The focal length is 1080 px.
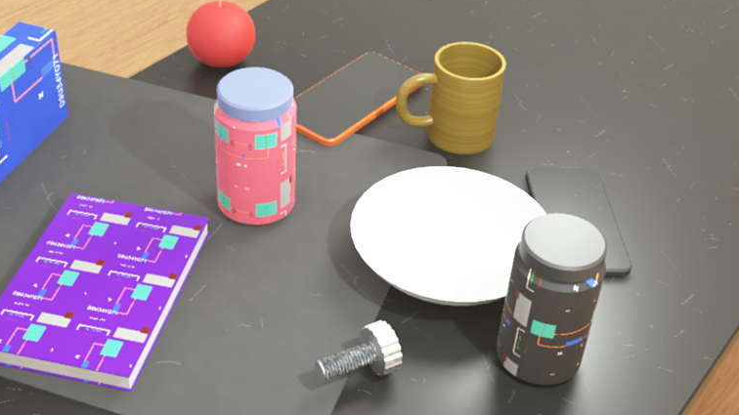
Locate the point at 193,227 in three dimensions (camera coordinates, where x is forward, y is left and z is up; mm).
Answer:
(898, 147, -16)

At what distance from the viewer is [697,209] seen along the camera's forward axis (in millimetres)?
984

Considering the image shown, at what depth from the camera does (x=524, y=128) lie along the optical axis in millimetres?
1067

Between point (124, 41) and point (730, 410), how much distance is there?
1.749 meters

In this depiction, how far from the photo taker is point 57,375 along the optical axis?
0.787 m

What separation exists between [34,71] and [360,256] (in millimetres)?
336

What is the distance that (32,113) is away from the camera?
0.974m

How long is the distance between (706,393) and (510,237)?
124.2cm

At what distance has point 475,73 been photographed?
3.419 ft

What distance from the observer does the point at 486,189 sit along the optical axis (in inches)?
37.11

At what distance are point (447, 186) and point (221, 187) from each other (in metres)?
0.196

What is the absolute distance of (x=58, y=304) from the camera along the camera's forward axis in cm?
82.1

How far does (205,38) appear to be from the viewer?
1077 mm

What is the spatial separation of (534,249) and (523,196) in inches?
7.24

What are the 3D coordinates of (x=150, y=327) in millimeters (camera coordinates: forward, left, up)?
(808, 164, -90)

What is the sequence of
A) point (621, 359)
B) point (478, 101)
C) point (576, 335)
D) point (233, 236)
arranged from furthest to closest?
point (478, 101), point (233, 236), point (621, 359), point (576, 335)

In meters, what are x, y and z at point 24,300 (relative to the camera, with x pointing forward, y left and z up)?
(0.822, 0.262, -0.071)

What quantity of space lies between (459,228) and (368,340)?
175mm

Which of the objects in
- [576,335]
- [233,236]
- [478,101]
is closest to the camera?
[576,335]

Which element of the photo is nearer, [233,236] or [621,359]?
[621,359]

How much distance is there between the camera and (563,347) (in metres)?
0.780
